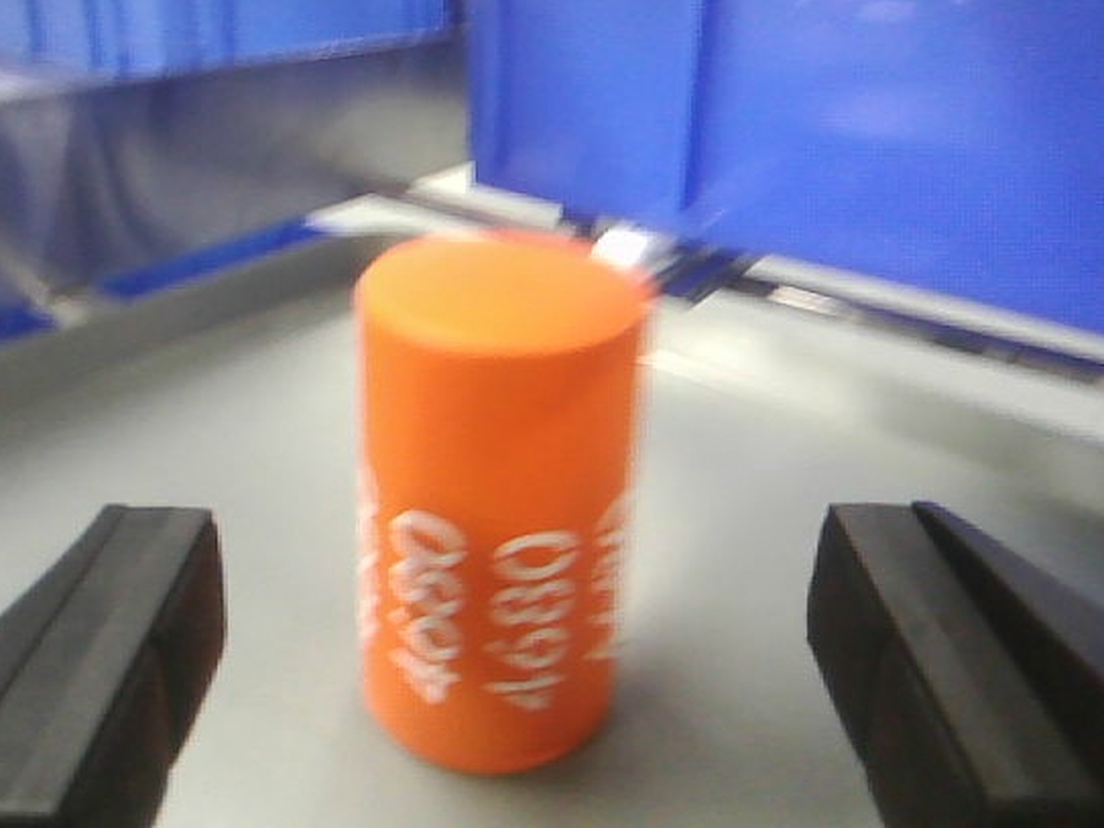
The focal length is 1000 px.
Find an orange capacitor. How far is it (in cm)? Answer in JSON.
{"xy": [499, 503], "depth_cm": 14.8}
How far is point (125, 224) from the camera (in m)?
0.46
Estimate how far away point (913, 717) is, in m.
0.08
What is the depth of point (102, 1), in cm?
62.6
